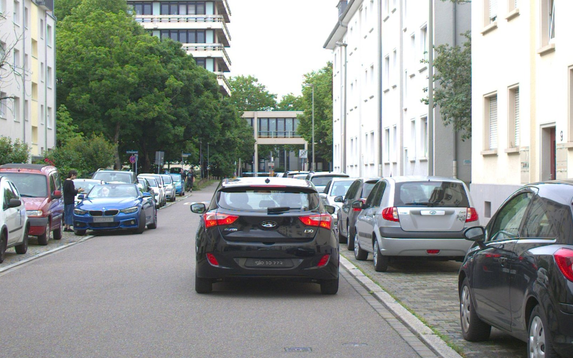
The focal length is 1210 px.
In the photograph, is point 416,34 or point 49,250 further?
point 416,34

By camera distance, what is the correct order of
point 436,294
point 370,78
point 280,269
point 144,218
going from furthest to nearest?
point 370,78
point 144,218
point 436,294
point 280,269

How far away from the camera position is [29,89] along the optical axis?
70780 millimetres

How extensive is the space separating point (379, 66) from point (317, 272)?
44.1 m

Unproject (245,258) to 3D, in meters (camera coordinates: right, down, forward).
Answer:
(-0.48, 0.93, 14.19)

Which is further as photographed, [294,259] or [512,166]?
[512,166]

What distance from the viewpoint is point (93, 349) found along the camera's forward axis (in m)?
10.5

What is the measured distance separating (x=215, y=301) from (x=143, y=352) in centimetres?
418

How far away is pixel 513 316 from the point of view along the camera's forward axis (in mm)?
9603

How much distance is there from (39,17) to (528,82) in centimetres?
5174

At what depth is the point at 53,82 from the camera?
260ft

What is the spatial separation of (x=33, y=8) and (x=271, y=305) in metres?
60.6

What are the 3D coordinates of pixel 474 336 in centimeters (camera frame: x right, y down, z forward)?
(171, 142, 1100)

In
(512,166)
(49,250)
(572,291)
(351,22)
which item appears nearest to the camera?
(572,291)

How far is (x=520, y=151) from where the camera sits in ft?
92.2

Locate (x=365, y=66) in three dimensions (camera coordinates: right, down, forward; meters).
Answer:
(4.27, -6.00, 65.26)

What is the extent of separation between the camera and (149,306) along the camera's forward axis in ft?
45.5

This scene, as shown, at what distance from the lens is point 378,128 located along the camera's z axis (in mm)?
58429

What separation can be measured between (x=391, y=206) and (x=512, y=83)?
1134 cm

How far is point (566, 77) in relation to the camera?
24115 millimetres

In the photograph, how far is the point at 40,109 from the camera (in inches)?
2923

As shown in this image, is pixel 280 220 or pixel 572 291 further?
pixel 280 220

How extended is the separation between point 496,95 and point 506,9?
7.12ft
